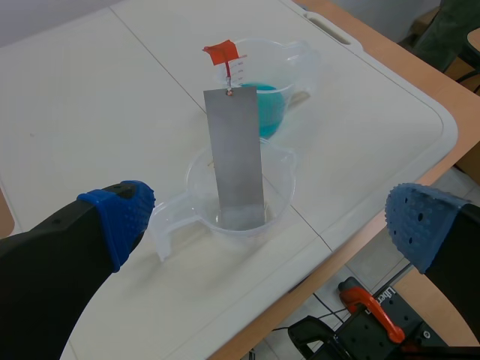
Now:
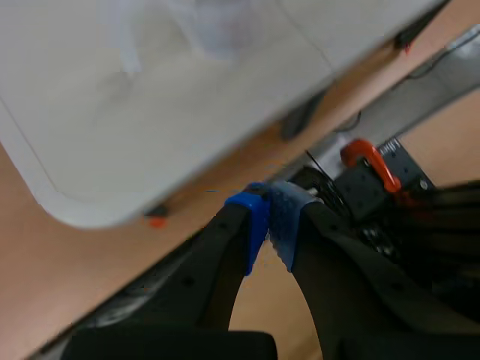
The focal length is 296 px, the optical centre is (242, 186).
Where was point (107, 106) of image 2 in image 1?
[146, 301]
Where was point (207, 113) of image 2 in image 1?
[233, 306]
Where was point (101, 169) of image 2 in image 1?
out of view
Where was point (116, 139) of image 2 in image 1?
[152, 333]
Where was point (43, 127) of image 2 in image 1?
[87, 323]
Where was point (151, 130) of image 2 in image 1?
[184, 323]
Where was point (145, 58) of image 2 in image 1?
[180, 257]
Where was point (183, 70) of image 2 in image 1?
[212, 267]
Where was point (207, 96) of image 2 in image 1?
[233, 290]
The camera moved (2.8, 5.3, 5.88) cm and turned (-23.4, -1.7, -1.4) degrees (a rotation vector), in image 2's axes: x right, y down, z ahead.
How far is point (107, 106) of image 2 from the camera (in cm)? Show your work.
Match in image 1: (146, 301)
Lens distortion: small
Without the rotation = (146, 301) rotated by (23.4, 1.7, 1.4) degrees = (160, 172)
Disparity in y = 172 − 106 = 66 px
Pixels from centre = 172 − 186 = -14 px
Depth = (focal length × move down − pixels from centre × move ahead) / disparity = (296 × 5.3 − (-14) × 5.88) / 66 = (1568.8 − (-82.32)) / 66 = 1651.12 / 66 = 25.0 cm
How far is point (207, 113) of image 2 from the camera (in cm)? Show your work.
Match in image 1: (233, 306)
Lens distortion: small
Without the rotation = (233, 306) rotated by (23.4, 1.7, 1.4) degrees = (241, 179)
Disparity in y = 179 − 113 = 66 px
Pixels from centre = 179 − 186 = -7 px
Depth = (focal length × move down − pixels from centre × move ahead) / disparity = (296 × 5.3 − (-7) × 5.88) / 66 = (1568.8 − (-41.16)) / 66 = 1609.96 / 66 = 24.4 cm
